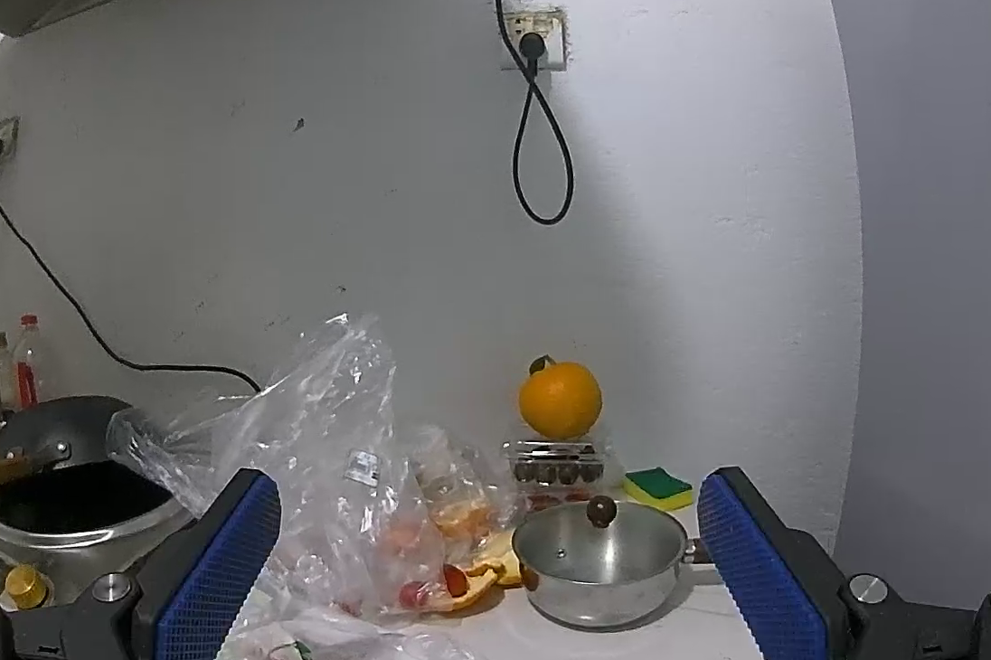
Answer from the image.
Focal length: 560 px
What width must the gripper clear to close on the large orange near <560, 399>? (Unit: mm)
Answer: 100 mm
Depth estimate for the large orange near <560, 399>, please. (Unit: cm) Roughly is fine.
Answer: 62 cm
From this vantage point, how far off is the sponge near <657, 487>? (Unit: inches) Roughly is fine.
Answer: 28 in
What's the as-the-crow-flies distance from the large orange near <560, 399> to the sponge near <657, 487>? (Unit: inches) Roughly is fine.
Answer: 9 in
